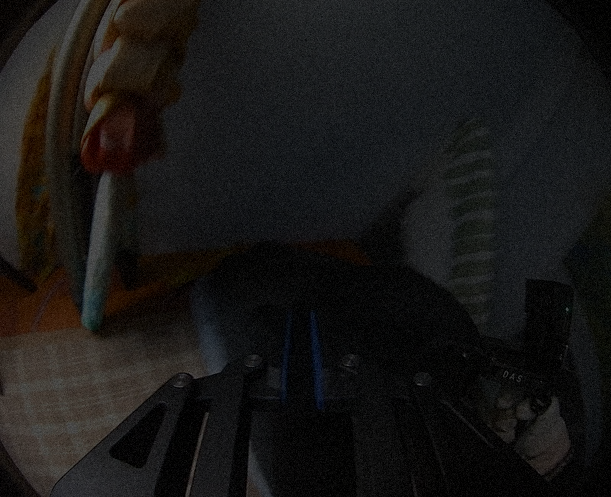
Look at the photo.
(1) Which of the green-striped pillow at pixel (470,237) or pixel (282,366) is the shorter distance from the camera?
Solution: Comparing the green-striped pillow at pixel (470,237) and pixel (282,366), the smaller distance from the camera belongs to pixel (282,366).
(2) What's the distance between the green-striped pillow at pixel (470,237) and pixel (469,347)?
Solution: The actual distance between the green-striped pillow at pixel (470,237) and pixel (469,347) is close to 308 millimetres.
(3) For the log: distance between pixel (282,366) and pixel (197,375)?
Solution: The direct distance between pixel (282,366) and pixel (197,375) works out to 154 millimetres.
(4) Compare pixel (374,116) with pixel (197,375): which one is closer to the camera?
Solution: In this photo, of pixel (374,116) and pixel (197,375), the one closer to the camera is pixel (197,375).
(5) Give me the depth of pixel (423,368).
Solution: The distance from the camera to pixel (423,368) is 180 millimetres.
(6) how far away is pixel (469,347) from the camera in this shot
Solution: Relative to the camera, pixel (469,347) sits at a depth of 172 millimetres.
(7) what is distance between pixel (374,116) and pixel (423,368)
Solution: A string stretched from pixel (374,116) to pixel (423,368) would measure 291 millimetres.
